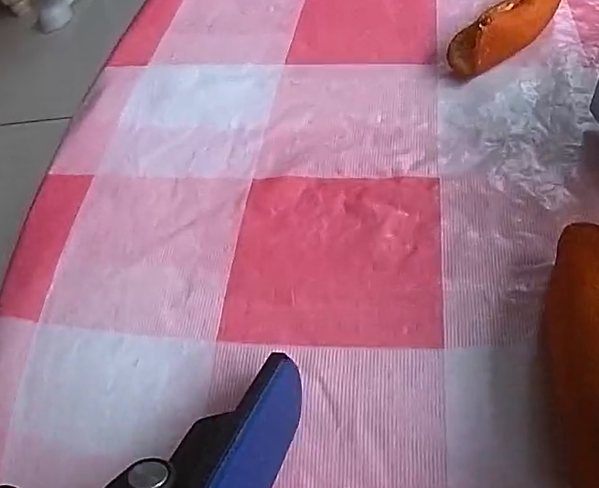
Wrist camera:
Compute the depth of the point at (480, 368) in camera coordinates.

Roughly 4.8 in from the viewpoint.

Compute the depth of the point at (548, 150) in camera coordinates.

Roughly 6.1 in from the viewpoint.

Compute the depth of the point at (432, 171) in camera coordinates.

Roughly 6.2 in from the viewpoint.

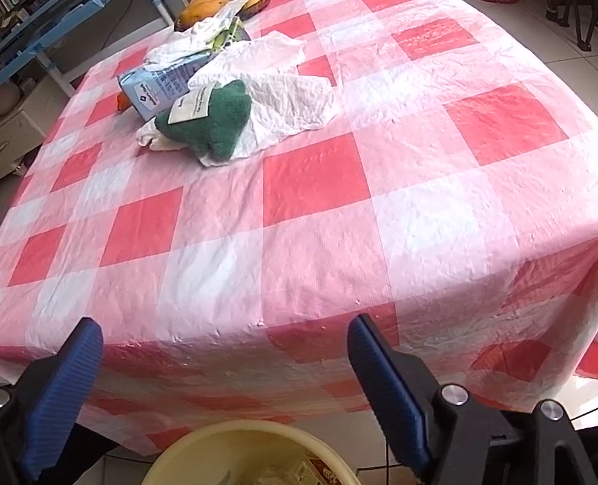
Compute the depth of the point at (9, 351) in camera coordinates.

Roughly 7.8 in from the viewpoint.

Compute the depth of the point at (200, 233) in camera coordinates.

Roughly 7.8 in from the viewpoint.

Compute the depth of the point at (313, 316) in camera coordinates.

Roughly 6.0 in from the viewpoint.

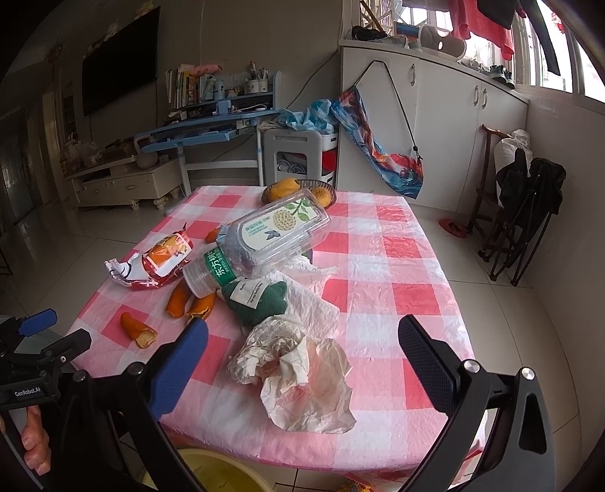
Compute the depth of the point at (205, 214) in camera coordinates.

Roughly 16.6 in from the viewpoint.

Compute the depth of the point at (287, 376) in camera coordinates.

Roughly 6.0 in from the viewpoint.

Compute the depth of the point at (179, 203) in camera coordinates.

Roughly 55.0 in from the viewpoint.

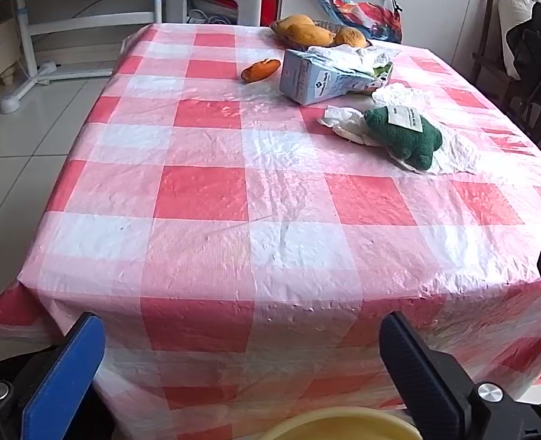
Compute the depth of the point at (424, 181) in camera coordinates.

Roughly 10.6 in from the viewpoint.

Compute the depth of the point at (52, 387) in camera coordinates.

Roughly 2.7 in from the viewpoint.

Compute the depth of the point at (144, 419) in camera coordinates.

Roughly 10.1 in from the viewpoint.

